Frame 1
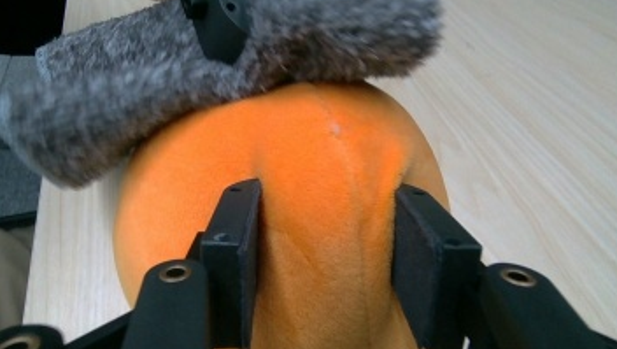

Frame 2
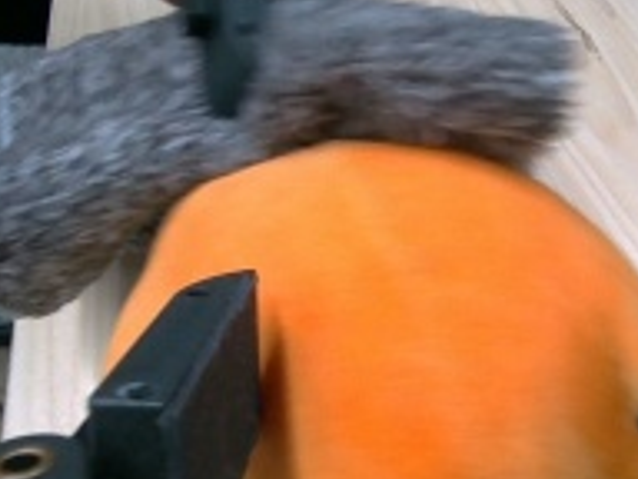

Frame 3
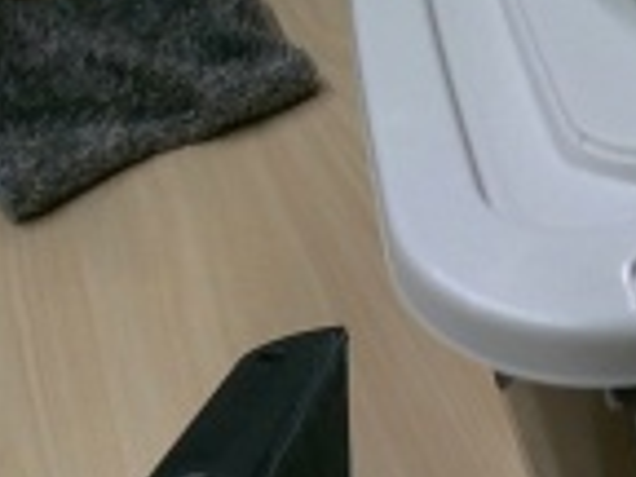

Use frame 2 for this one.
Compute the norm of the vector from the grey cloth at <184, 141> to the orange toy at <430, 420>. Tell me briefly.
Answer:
~7.3 cm
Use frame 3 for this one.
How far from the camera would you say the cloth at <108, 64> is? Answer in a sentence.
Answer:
It's 43.2 cm away.
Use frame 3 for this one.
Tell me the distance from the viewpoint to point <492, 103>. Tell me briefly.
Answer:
Close to 19.5 cm.
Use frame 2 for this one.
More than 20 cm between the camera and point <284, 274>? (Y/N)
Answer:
N
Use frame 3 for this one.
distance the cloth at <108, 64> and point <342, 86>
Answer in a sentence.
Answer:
I'd say 9.8 cm.
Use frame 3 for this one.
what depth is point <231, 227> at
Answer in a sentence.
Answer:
I'd estimate 39.2 cm.
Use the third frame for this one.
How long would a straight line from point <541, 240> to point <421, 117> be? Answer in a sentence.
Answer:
It comes to 4.3 cm.
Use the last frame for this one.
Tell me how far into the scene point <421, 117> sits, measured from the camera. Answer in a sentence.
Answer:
The camera is 18.8 cm from point <421, 117>.
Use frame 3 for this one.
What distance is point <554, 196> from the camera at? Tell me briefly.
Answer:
About 17.2 cm from the camera.
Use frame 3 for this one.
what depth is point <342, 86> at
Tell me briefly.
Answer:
44.5 cm.
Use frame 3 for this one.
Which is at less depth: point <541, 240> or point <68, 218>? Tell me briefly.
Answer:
Should be point <541, 240>.
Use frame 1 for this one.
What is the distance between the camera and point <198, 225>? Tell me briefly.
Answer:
9.3 cm.
